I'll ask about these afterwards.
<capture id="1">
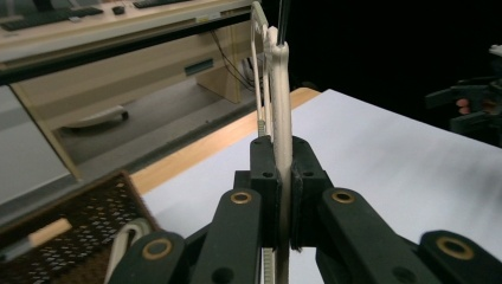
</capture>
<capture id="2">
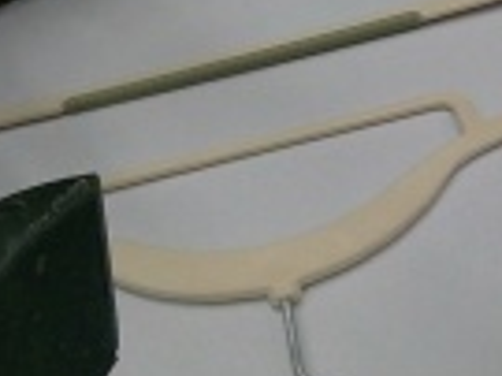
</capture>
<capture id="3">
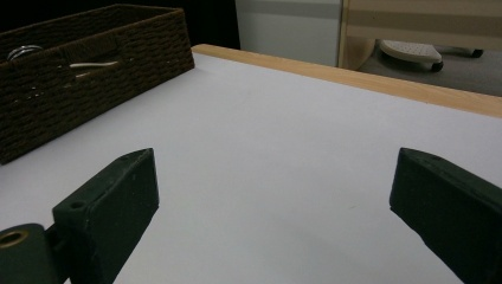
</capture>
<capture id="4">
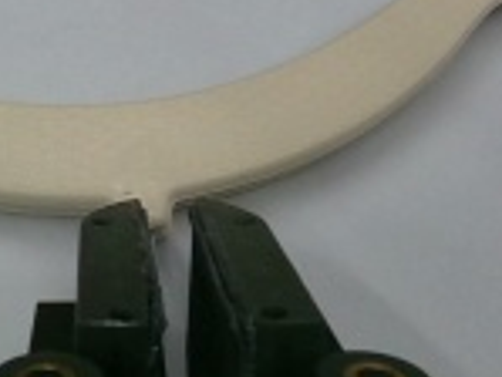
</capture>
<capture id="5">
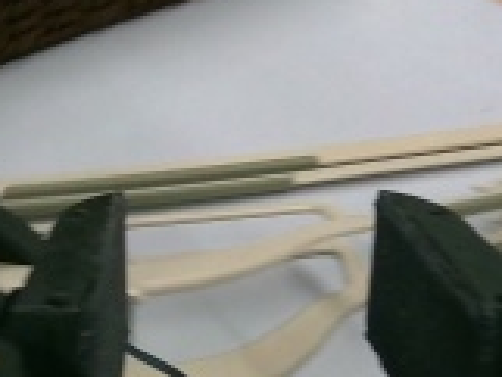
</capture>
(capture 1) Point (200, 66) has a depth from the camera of 5 feet.
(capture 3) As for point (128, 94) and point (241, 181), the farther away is point (128, 94).
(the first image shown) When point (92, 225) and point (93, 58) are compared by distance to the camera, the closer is point (92, 225).
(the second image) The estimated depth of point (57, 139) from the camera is 1 foot.
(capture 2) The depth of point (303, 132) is 1 foot.
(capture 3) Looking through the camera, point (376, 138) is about 1 foot away.
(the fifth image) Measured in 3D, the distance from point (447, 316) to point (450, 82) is 1 foot.
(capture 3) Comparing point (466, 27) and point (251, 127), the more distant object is point (466, 27).
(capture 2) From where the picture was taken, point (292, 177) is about 1 foot away.
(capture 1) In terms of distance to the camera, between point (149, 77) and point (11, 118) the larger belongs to point (149, 77).
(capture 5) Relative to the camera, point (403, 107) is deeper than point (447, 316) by 1 foot.
